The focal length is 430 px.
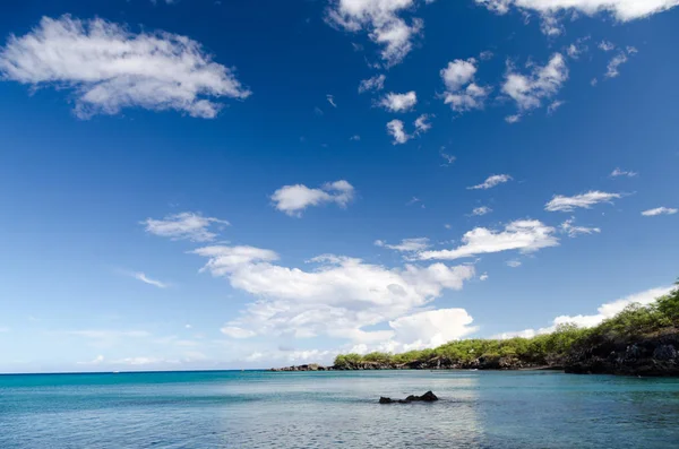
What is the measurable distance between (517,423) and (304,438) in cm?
2382

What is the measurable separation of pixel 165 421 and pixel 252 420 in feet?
40.0

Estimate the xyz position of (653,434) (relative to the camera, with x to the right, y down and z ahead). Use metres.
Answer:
(28.31, 18.98, 38.78)

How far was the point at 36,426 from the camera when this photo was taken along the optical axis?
58500mm

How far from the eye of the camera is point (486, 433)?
42.4 meters

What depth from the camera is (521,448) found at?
35.5 m

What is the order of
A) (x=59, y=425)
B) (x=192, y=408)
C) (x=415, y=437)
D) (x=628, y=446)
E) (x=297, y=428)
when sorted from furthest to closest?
(x=192, y=408) > (x=59, y=425) > (x=297, y=428) > (x=415, y=437) > (x=628, y=446)

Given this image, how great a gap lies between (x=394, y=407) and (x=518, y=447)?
32.1 metres

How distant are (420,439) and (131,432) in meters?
33.6

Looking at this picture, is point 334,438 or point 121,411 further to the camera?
point 121,411

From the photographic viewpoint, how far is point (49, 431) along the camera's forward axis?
5388cm

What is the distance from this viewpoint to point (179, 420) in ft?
197

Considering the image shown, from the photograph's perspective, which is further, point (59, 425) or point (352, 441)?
point (59, 425)

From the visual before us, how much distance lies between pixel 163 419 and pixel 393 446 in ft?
129

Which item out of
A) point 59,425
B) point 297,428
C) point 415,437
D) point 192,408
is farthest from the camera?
point 192,408

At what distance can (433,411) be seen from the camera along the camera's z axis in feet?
199

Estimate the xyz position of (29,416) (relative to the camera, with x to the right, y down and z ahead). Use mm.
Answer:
(-51489, 32004, 71562)

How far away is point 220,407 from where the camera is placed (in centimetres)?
7606

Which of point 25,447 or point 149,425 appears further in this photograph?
point 149,425

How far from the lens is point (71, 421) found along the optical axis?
6328 cm

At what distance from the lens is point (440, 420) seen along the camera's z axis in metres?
52.2

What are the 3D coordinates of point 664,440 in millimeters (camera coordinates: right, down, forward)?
(27488, 18262, 36344)

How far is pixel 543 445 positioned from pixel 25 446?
5050 centimetres
